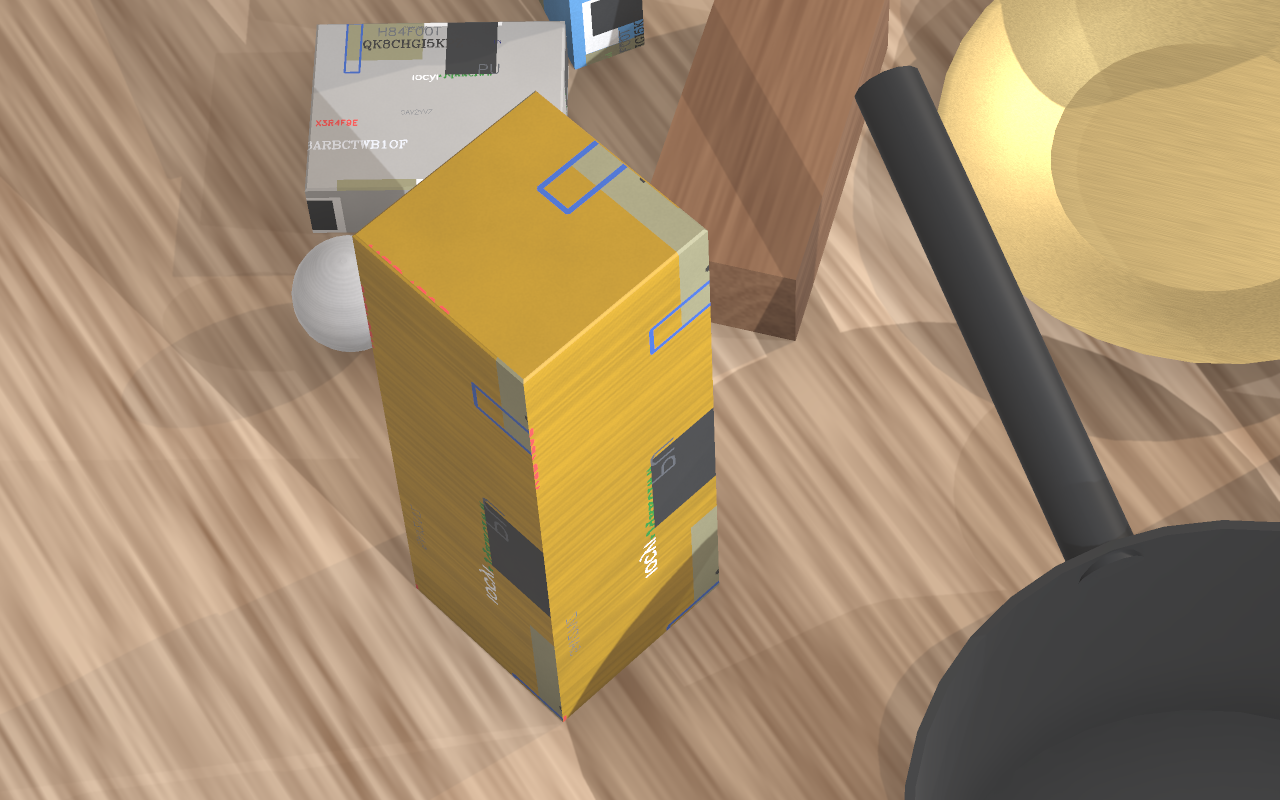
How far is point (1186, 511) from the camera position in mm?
1173

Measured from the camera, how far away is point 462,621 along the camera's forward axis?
1.151 metres

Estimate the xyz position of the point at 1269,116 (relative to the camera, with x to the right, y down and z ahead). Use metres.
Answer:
(0.223, -0.101, 1.252)

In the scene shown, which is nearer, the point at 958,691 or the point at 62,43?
the point at 958,691

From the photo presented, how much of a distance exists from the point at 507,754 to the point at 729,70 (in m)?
0.258

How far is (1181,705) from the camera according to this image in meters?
1.127

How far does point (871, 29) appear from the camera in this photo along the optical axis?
123.7cm

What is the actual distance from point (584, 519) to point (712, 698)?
0.117m

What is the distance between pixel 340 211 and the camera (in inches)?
48.53

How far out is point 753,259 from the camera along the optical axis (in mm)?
1187

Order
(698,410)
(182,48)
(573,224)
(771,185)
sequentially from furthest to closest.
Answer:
1. (182,48)
2. (771,185)
3. (698,410)
4. (573,224)

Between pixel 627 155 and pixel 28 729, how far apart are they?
0.297 m

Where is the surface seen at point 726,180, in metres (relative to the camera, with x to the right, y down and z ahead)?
(0.030, -0.075, 1.204)

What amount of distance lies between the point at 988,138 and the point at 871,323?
81mm

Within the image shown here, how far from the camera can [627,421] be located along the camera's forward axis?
3.380 ft

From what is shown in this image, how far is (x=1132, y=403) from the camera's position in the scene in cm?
119.6

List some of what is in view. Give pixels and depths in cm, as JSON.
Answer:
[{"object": "block", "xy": [770, 146], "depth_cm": 121.1}]

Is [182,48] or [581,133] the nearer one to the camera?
[581,133]
